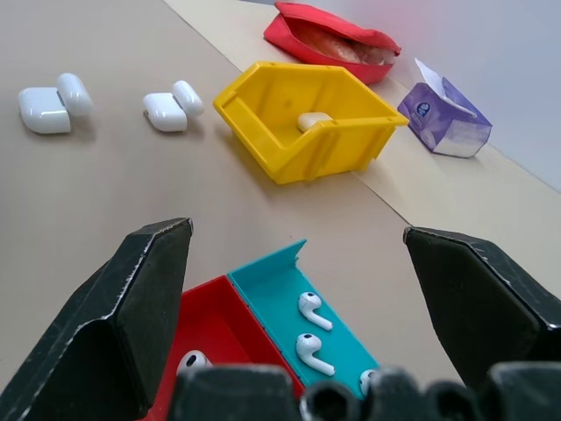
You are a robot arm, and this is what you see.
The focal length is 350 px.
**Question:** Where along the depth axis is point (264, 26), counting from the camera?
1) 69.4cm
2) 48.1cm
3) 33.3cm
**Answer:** 1

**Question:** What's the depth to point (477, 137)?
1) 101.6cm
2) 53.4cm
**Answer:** 2

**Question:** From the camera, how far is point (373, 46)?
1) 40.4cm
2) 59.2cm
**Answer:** 2

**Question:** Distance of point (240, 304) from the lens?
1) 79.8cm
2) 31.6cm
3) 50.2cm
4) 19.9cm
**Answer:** 4

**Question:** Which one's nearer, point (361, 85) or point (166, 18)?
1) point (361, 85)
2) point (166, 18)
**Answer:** 1

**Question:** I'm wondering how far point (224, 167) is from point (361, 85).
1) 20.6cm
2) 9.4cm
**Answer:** 1

